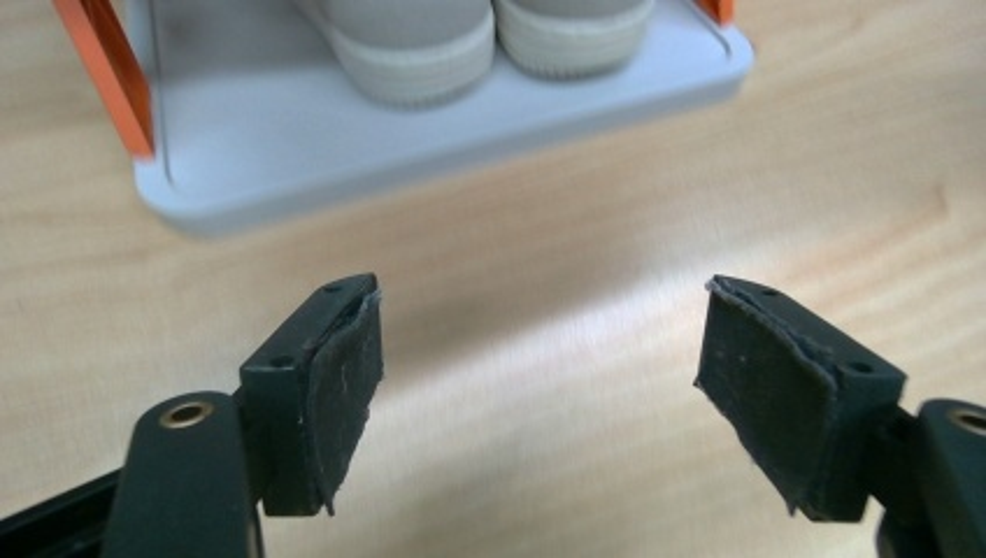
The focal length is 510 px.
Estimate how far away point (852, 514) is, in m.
0.070
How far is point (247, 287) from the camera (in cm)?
15.9
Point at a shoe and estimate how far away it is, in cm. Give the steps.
Location: (566, 38)
Edges: (501, 39), (642, 39)
Size in the image = 642 - 501 = 141 px
Physical size: about 5.5 cm
Depth = focal length * physical size / size in the image = 510 * 5.5 / 141 = 19.9 cm
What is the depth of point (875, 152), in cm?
19.8
